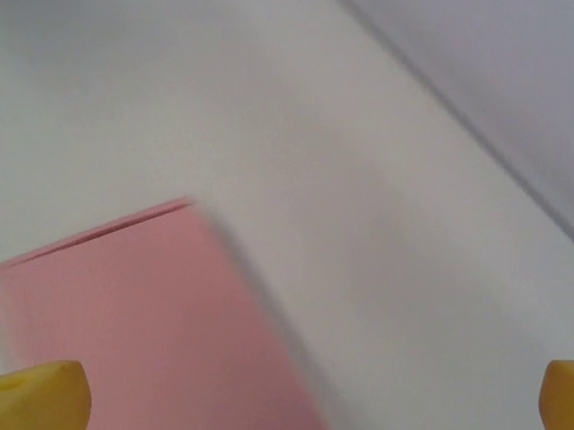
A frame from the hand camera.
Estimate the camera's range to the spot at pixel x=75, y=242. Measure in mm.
around 250mm
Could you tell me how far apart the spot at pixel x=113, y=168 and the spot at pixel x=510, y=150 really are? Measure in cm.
around 38.7cm
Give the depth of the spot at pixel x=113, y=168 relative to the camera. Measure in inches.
around 11.9in
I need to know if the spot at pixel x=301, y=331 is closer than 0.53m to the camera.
yep
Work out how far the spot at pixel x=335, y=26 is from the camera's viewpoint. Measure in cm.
around 47.3cm
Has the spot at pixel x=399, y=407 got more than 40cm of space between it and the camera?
nope
